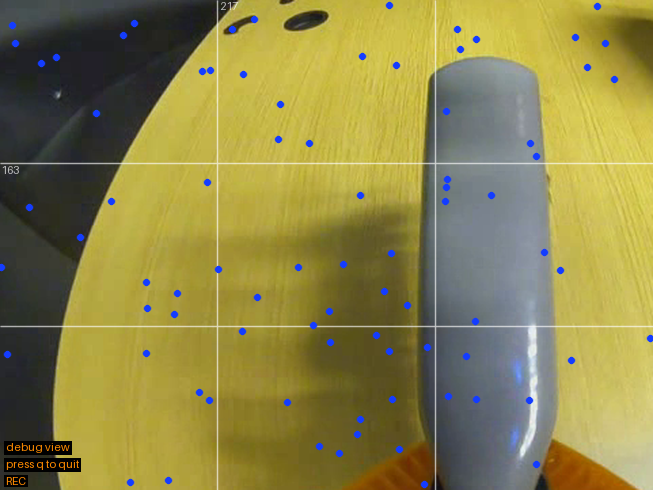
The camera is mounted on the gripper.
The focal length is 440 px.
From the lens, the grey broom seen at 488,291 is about ten centimetres away.
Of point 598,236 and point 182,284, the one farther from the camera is point 182,284.
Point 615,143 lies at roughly twenty-six centimetres from the camera.
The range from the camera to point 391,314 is twenty-four centimetres.
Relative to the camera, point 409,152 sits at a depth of twenty-nine centimetres.
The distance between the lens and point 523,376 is nine centimetres.
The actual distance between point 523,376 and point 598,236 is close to nineteen centimetres.
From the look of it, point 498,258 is ten centimetres from the camera.
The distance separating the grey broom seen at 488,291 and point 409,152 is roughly twenty-one centimetres.
